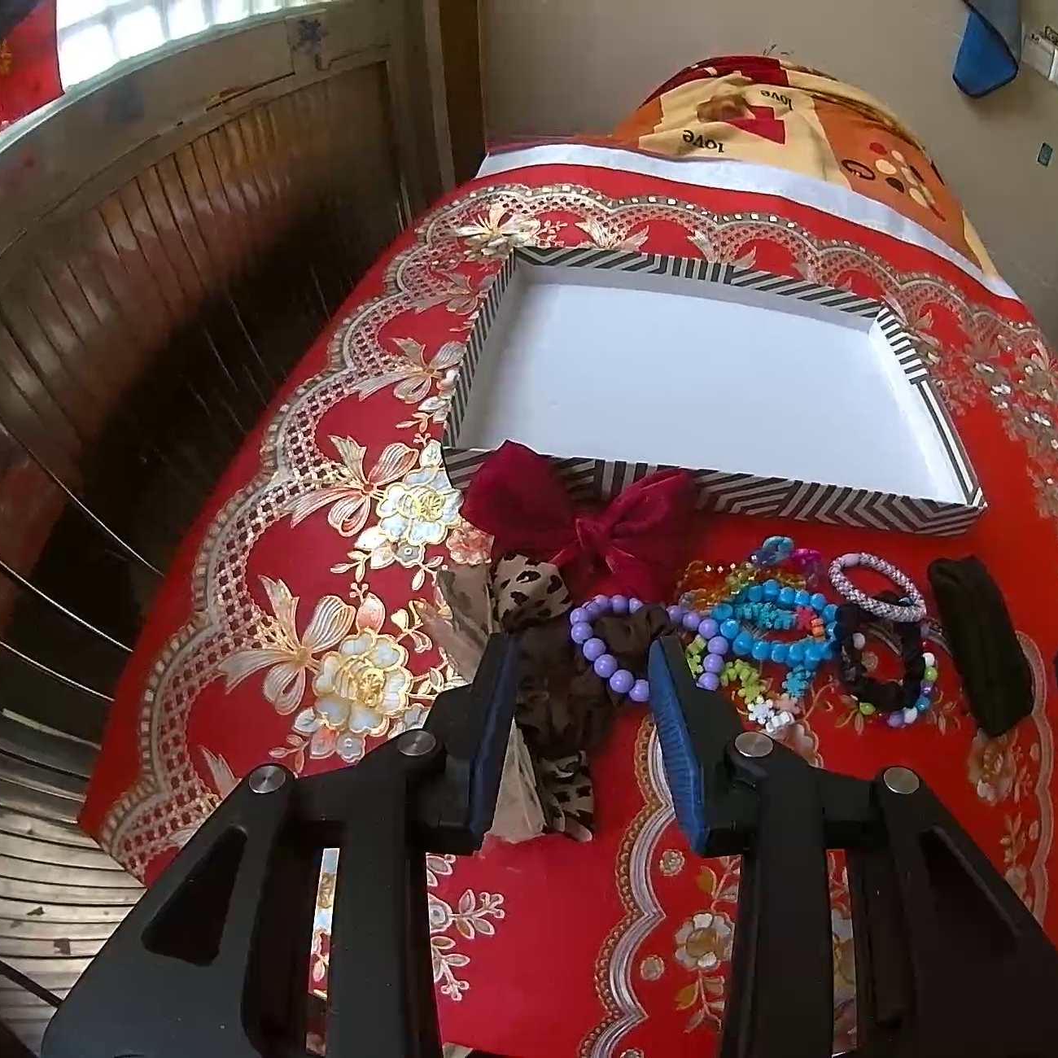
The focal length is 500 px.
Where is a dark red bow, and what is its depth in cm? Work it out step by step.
Position in the image: (516, 501)
Opposite edges: (462, 506), (681, 543)
Span in the image = sqrt((681 - 462)**2 + (543 - 506)**2) = 222 px
Physical span ~ 10.8 cm
Depth = focal length * physical span / span in the image = 500 * 10.8 / 222 = 24.3 cm
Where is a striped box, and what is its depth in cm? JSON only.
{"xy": [588, 479], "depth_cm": 24.7}
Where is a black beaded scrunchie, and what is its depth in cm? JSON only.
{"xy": [901, 699], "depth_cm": 20.4}
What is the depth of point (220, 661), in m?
0.215
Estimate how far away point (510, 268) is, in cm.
35.0
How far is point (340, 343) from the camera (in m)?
0.346
